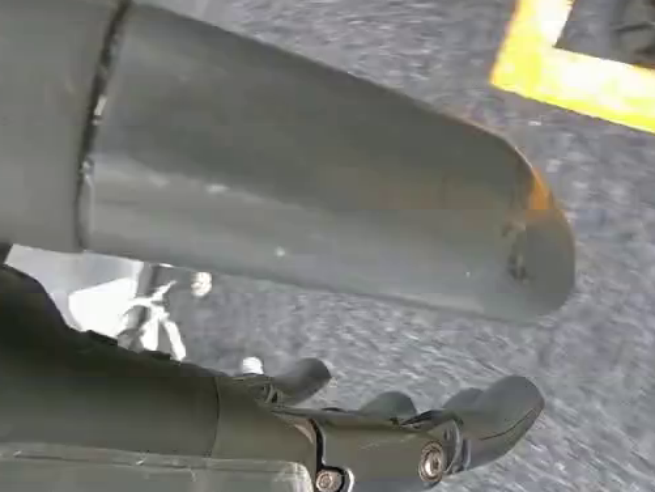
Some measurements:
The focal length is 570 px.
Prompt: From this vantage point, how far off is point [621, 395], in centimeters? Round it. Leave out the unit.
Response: 56

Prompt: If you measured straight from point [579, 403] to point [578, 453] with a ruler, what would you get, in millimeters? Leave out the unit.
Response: 54

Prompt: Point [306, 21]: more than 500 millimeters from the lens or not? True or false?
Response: true

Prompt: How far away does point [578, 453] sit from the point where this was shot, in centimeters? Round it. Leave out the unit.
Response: 59

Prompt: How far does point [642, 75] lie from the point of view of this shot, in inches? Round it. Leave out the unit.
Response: 22

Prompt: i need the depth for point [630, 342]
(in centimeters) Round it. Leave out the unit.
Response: 56

